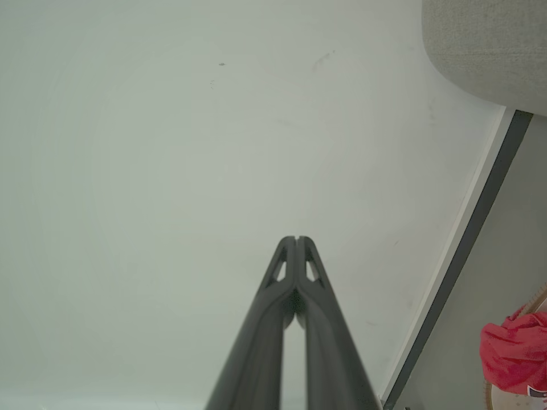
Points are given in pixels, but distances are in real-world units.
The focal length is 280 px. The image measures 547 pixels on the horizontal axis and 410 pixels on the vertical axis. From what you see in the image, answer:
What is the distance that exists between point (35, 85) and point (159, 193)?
0.264 meters

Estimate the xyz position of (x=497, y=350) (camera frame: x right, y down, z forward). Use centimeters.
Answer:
(31.1, 20.2, 33.5)

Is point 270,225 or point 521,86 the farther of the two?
point 270,225

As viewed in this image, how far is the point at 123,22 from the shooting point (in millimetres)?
467

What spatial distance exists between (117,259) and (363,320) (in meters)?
0.654

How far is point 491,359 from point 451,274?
13.42 inches

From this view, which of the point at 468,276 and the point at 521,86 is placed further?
the point at 468,276

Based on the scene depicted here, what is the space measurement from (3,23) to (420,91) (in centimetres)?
70.2

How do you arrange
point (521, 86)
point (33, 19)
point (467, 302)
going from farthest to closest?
point (467, 302) → point (33, 19) → point (521, 86)

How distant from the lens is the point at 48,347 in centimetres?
78.0

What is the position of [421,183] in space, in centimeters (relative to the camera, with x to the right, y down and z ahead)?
(31.6, -4.9, 57.5)

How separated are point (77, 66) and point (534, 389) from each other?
844 mm

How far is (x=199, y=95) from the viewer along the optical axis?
0.512m

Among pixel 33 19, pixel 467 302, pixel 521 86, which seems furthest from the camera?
pixel 467 302

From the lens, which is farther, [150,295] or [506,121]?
[150,295]

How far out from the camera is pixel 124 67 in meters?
0.495

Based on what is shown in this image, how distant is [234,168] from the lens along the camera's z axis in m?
0.567

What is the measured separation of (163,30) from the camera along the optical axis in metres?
0.472

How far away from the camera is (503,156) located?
0.539 m

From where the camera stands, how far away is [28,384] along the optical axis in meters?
0.854

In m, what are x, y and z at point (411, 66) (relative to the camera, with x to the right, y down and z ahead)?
(0.242, -0.246, 0.485)

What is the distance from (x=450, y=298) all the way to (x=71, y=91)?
3.145 feet

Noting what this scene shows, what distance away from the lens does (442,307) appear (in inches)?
28.22
